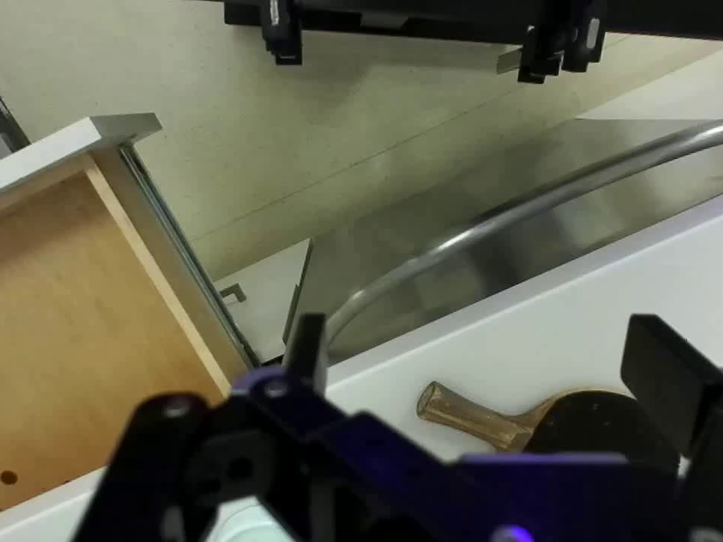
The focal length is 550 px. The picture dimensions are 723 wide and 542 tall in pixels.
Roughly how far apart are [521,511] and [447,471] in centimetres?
1.2

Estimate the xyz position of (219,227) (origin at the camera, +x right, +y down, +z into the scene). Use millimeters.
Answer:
(-318, -97, 1244)

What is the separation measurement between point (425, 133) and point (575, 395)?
0.84 m

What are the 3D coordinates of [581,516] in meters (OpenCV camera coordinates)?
(0.033, 0.037, 0.083)

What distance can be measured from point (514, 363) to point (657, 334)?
1.097ft

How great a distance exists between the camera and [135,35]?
110.5 cm

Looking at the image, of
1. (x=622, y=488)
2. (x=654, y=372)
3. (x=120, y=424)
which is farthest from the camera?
(x=120, y=424)

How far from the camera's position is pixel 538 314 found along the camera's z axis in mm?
452

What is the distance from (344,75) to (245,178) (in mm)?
303

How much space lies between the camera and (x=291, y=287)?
3.017ft

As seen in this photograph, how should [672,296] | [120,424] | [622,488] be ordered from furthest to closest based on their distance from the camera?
[120,424], [672,296], [622,488]

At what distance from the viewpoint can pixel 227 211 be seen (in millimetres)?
1232

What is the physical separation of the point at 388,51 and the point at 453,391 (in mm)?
874

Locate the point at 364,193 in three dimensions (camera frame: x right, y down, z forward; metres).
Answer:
(0.006, -0.173, 1.235)

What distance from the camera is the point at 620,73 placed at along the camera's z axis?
1.19 meters

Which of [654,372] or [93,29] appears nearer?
[654,372]

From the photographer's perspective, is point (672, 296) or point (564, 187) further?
point (564, 187)

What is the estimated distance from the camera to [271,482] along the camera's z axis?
117 millimetres

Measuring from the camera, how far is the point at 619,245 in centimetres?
45.7

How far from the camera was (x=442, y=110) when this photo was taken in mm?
1188

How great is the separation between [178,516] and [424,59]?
1.18 m

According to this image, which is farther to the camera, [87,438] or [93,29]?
[93,29]

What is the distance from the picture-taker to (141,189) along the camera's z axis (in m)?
0.55
